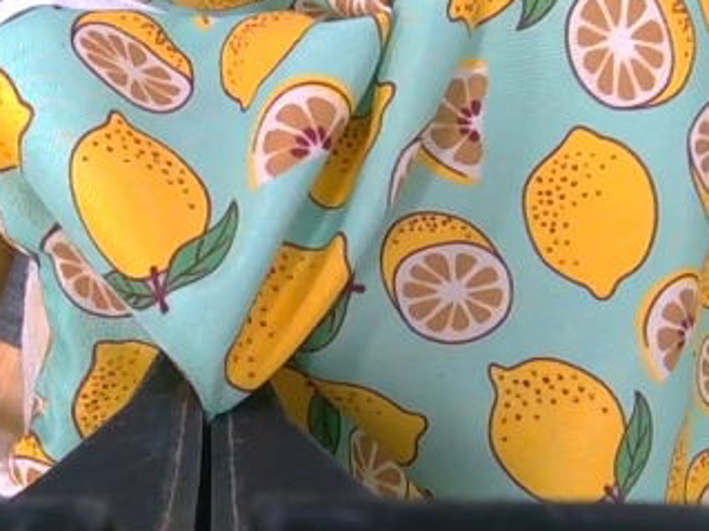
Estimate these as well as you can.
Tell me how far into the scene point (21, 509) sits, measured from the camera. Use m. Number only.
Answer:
0.03
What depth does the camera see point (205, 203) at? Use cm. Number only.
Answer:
11
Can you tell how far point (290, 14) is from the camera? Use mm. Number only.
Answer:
128
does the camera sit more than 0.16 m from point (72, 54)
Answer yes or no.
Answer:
no
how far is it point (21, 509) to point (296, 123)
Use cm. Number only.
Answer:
9
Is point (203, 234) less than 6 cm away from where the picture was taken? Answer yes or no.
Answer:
no
